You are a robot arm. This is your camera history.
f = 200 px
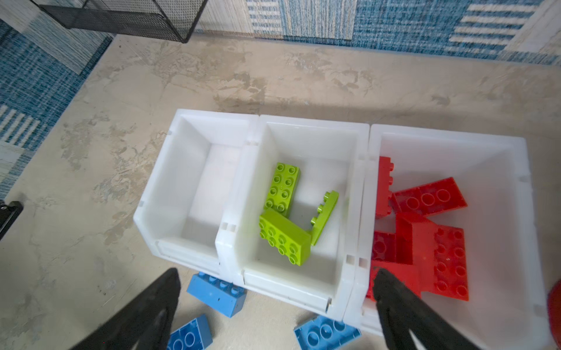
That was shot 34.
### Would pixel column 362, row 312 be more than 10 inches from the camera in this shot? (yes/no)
no

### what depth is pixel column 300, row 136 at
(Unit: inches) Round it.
9

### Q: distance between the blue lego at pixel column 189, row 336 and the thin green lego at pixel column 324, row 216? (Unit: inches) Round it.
8

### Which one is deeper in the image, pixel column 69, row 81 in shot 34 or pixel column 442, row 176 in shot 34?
pixel column 69, row 81 in shot 34

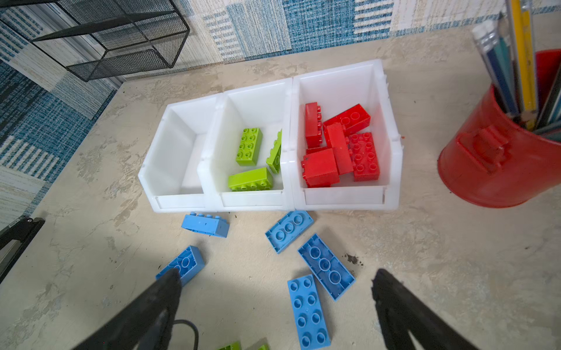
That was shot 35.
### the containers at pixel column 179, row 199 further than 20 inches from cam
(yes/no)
no

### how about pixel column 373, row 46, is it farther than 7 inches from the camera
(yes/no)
yes

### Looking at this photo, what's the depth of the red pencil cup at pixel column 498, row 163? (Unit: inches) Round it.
7

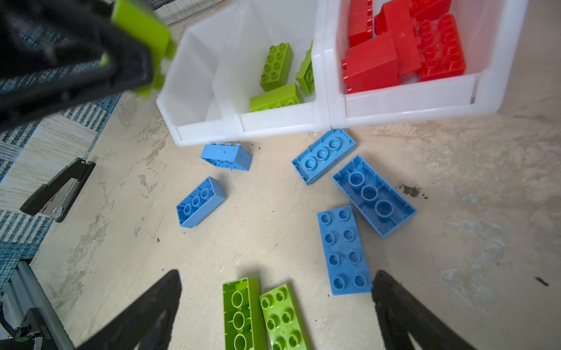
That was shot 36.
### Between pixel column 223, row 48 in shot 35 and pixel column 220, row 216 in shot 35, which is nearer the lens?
pixel column 220, row 216 in shot 35

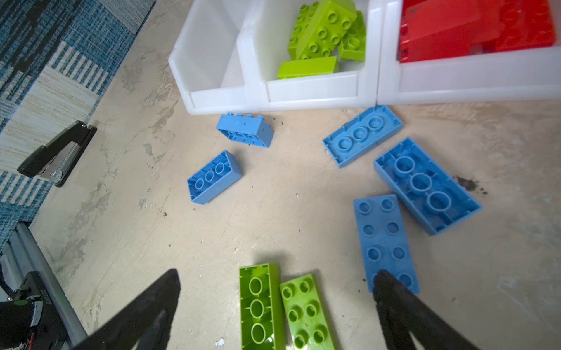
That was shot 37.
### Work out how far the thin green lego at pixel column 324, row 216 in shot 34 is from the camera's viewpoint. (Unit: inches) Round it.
9

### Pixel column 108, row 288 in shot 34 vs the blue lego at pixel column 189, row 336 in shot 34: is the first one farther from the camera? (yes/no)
yes

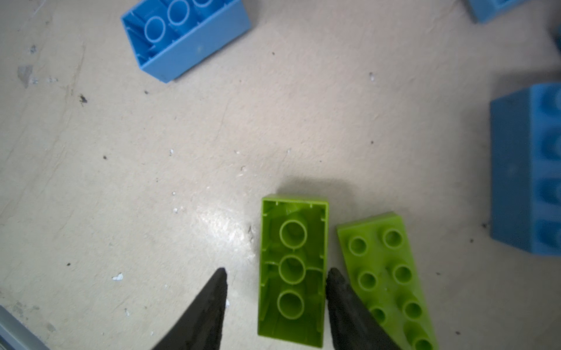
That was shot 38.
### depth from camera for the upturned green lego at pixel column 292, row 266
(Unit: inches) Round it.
4

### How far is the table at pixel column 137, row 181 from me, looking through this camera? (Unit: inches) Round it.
5

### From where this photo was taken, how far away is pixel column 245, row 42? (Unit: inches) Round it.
5

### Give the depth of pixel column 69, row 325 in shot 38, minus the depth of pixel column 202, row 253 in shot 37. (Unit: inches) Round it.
-3

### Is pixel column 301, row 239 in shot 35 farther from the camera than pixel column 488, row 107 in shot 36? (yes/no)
yes

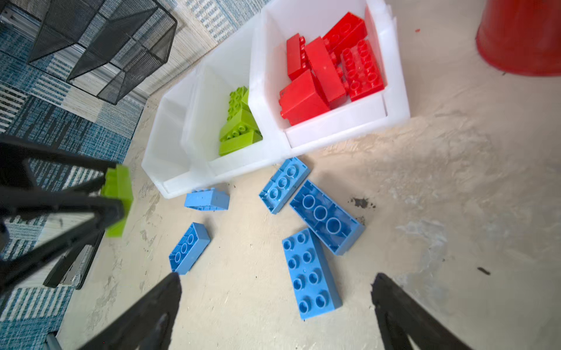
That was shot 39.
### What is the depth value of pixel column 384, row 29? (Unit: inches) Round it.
5

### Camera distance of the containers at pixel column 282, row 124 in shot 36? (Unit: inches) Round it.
9

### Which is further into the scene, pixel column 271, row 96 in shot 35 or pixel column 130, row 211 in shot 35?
pixel column 130, row 211 in shot 35

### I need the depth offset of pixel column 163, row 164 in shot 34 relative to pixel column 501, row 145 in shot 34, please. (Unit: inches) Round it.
3

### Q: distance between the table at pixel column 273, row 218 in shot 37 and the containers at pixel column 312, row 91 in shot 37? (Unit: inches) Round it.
5

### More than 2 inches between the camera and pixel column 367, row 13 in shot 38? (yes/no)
yes

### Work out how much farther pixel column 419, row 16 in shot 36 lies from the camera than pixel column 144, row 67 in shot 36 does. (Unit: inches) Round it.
5

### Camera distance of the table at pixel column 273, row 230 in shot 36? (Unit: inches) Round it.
9

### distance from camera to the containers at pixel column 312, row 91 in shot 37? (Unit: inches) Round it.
7

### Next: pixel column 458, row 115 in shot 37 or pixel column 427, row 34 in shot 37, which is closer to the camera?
pixel column 427, row 34 in shot 37

